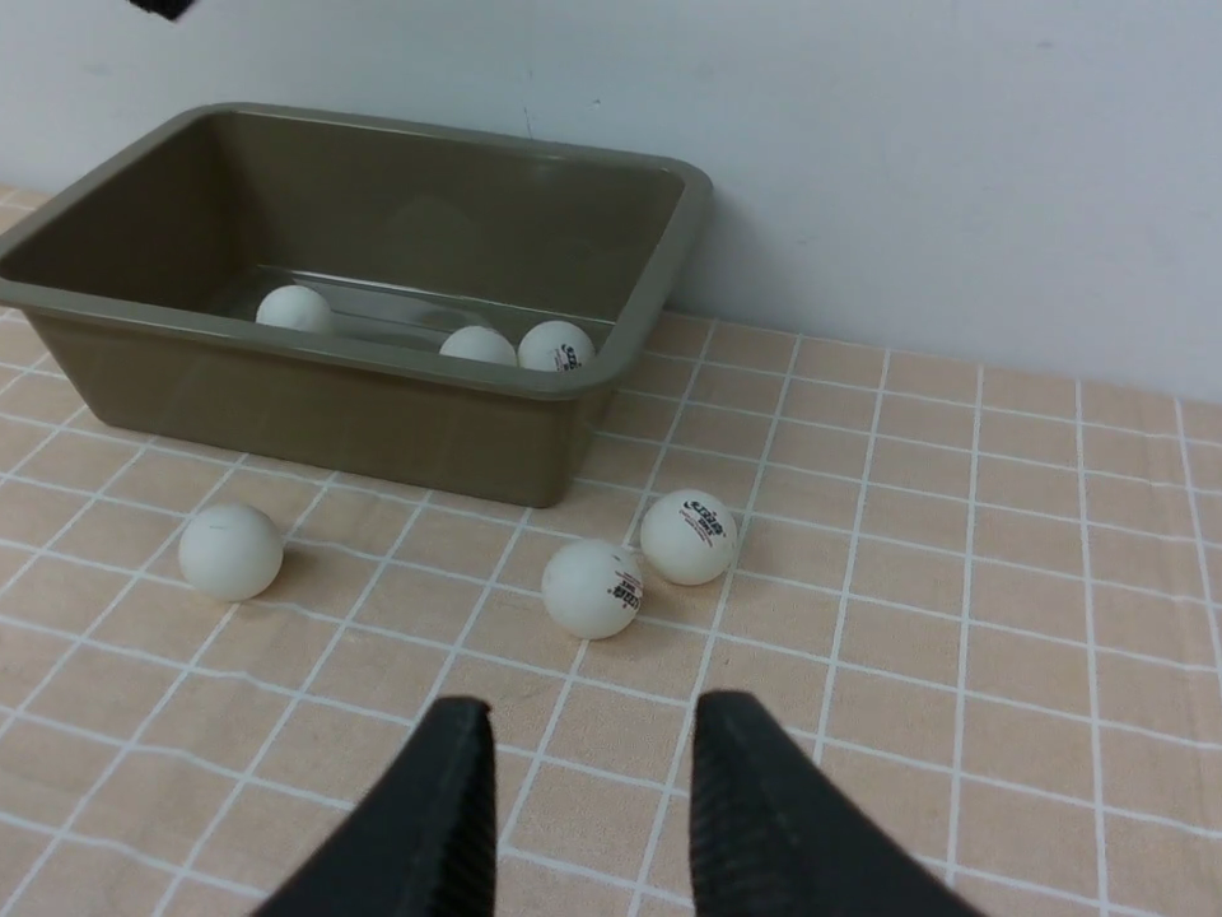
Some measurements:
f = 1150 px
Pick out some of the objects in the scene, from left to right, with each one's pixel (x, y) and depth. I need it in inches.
- white ball: [229, 553]; 18.2 in
- white ball: [297, 307]; 23.5 in
- white ball: [471, 343]; 22.5 in
- white ball: [555, 345]; 22.8 in
- white ball: [592, 589]; 17.4 in
- white ball: [690, 538]; 18.4 in

